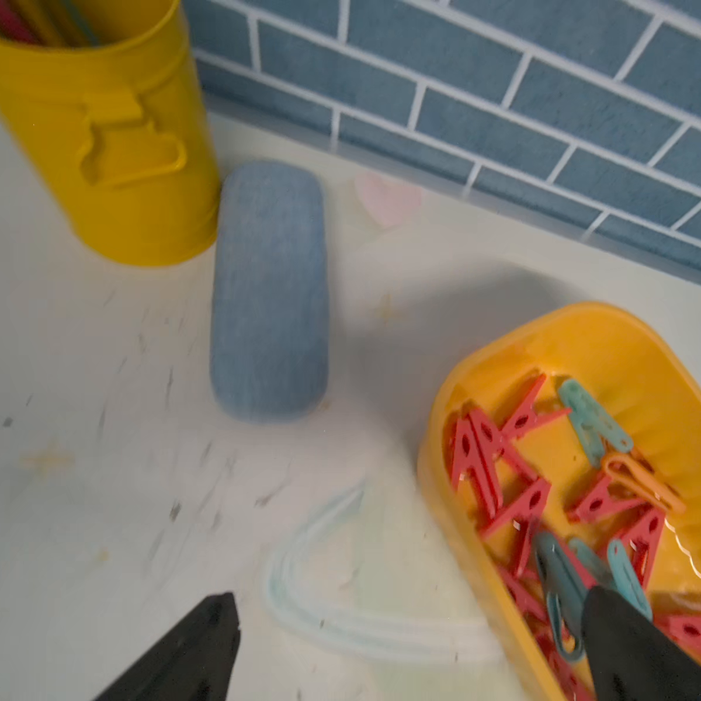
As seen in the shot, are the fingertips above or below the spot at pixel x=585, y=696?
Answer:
In the shot, the fingertips are above the spot at pixel x=585, y=696.
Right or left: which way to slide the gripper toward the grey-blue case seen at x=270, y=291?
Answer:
Hmm, left.
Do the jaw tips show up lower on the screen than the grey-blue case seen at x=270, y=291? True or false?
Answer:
True.
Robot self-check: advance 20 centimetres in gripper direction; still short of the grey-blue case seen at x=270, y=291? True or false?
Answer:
false
